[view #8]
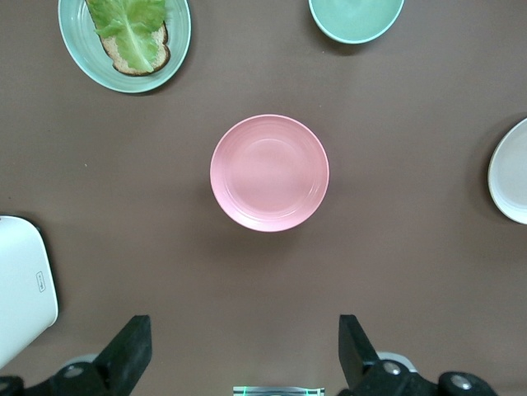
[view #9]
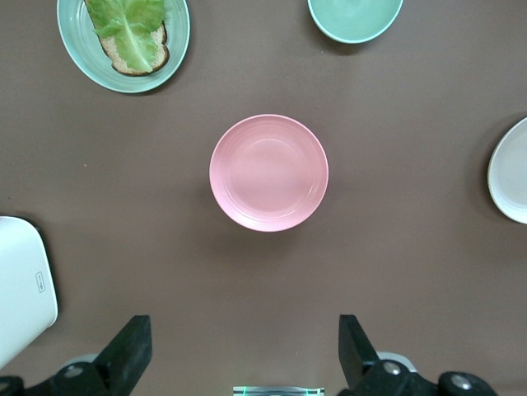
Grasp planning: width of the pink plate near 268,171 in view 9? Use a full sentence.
The true width of the pink plate near 268,171 in view 9 is 19.7 centimetres.
